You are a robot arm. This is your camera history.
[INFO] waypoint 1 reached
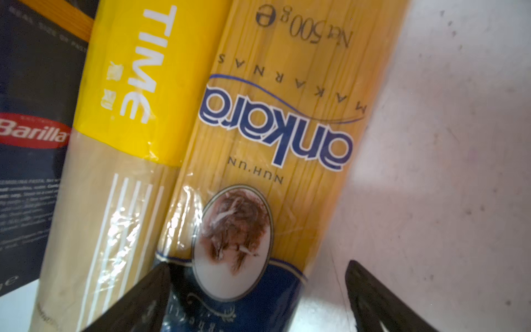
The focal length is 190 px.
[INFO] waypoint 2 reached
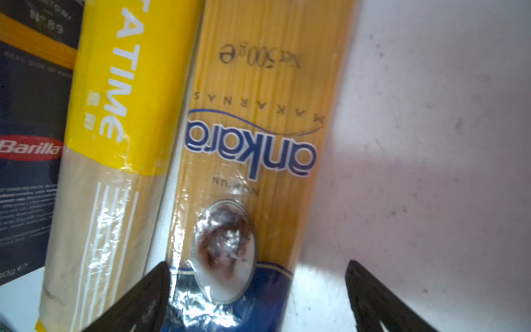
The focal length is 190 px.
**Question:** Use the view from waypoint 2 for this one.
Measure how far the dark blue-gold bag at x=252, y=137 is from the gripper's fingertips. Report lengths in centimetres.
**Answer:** About 6.5 centimeters.

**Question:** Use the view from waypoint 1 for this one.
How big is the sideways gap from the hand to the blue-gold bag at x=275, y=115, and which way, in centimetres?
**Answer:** Right: 1.1 centimeters.

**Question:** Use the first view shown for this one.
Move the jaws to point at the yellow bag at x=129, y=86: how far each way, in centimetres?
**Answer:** Left: 6.0 centimeters, then up: 7.9 centimeters.

